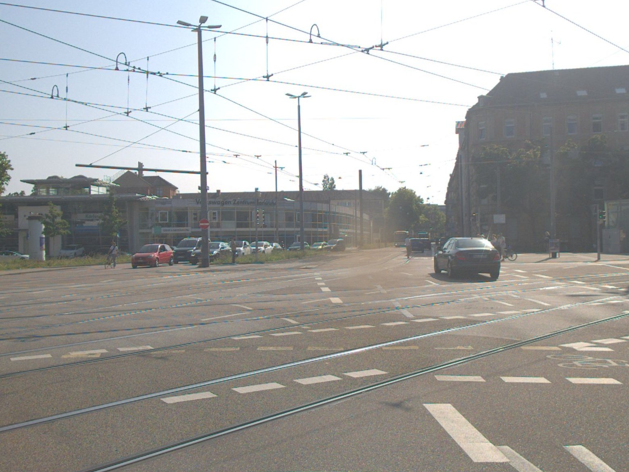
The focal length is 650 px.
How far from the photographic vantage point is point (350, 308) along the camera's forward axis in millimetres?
14014

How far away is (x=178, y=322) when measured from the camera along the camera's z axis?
478 inches

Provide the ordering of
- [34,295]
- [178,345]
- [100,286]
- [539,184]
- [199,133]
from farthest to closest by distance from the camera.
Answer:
[539,184] > [199,133] > [100,286] > [34,295] > [178,345]

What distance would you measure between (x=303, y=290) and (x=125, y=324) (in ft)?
26.3

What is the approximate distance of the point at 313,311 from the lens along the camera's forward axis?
13.7 m

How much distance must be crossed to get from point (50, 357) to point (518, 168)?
58.4 metres

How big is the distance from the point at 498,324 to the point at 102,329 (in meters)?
6.80

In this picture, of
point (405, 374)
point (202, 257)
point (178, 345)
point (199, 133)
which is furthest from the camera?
point (202, 257)

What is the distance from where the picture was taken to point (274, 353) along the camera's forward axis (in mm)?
8566

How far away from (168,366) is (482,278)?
17.2 m

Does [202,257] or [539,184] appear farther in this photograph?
[539,184]

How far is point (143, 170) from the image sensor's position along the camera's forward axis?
3873 centimetres

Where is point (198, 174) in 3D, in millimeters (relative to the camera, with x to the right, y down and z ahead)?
(-6851, -3470, 38345)

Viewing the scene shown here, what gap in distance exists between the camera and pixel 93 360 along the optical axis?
27.3 feet

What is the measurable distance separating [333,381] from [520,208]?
2781 inches

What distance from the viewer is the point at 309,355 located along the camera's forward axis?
8311 mm

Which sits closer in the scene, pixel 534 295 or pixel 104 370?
pixel 104 370

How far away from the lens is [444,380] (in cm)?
685

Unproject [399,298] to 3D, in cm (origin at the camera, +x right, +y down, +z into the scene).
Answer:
(213, 151, 1645)

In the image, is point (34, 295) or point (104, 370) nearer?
point (104, 370)

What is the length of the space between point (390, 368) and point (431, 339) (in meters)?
2.24

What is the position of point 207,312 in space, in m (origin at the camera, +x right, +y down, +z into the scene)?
(-2.29, 1.56, 13.87)

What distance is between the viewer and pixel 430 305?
14.4 metres
